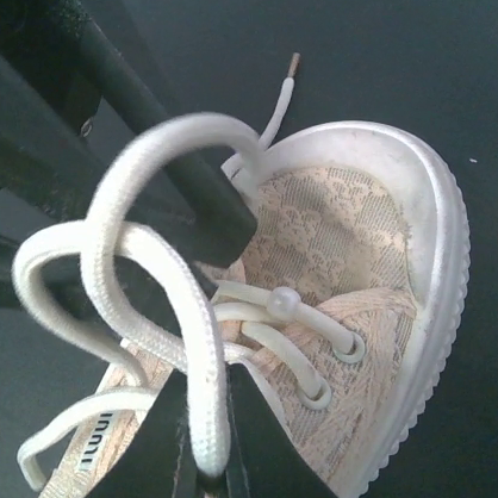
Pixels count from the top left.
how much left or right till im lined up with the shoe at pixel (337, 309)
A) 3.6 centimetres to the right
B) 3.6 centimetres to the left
A) 3.6 centimetres to the right
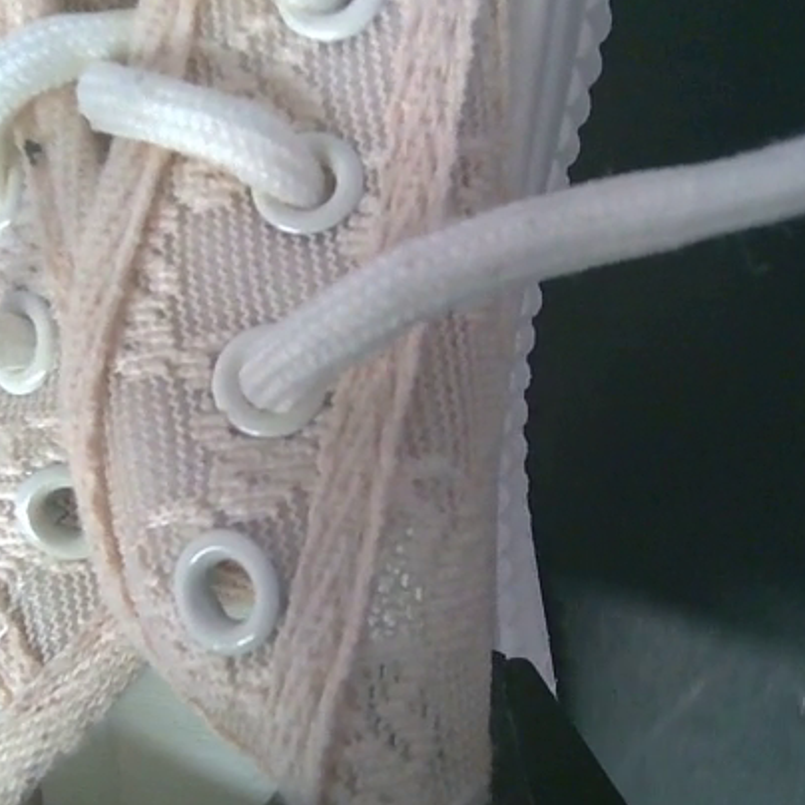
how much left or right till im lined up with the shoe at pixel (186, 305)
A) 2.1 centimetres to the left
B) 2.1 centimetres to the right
A) 2.1 centimetres to the left
